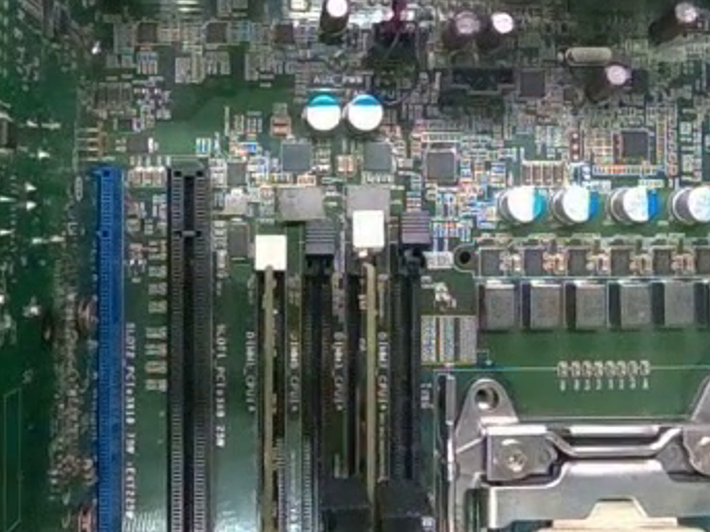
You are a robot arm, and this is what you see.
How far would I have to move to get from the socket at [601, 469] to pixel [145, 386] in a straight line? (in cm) 10 centimetres
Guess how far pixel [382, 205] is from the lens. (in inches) Close to 7 inches.
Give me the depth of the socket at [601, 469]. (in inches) Estimated at 7 inches.
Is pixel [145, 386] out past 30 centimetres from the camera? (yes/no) No.
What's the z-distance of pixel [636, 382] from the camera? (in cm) Looks like 20 centimetres.
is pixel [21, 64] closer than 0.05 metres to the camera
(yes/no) No.
